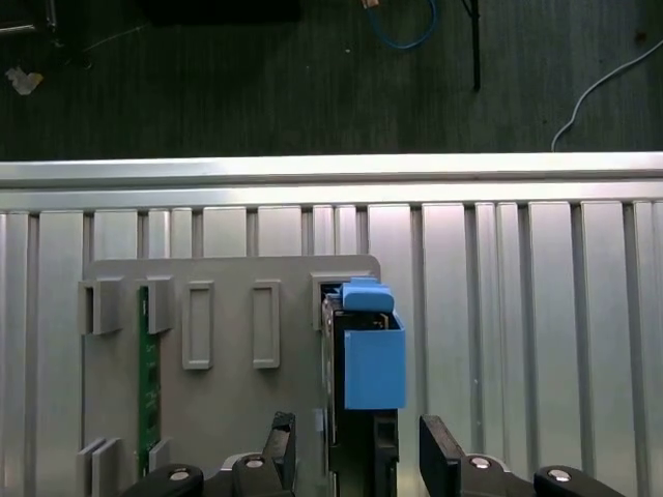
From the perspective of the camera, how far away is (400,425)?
0.291 m

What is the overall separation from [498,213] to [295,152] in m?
0.889

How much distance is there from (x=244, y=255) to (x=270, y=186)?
0.053 metres

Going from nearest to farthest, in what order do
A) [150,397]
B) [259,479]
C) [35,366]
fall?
[259,479]
[150,397]
[35,366]

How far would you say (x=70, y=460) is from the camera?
0.285 metres

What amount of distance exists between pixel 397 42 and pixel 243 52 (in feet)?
1.427

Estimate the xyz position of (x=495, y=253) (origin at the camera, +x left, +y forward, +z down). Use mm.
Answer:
(-120, 300, 0)

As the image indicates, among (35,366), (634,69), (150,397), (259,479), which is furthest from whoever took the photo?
(634,69)

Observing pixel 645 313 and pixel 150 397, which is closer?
pixel 150 397

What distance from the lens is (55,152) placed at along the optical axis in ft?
3.663

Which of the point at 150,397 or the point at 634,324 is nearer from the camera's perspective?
the point at 150,397

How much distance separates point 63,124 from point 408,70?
0.973 m

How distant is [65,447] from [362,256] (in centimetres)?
24.9

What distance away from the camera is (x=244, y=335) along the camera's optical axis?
284 mm

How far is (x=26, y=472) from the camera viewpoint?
0.285 m

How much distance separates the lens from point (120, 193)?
29.6 cm

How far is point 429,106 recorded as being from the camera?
114.9 centimetres

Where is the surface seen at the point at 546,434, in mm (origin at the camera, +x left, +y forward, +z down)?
(-155, 293, 131)

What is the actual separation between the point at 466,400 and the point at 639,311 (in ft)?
0.476

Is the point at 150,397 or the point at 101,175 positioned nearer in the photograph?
the point at 150,397

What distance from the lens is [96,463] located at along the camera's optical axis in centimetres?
25.7

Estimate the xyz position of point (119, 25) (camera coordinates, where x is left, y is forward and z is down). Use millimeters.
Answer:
(595, 1136, -641)

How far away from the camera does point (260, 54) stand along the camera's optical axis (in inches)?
45.01
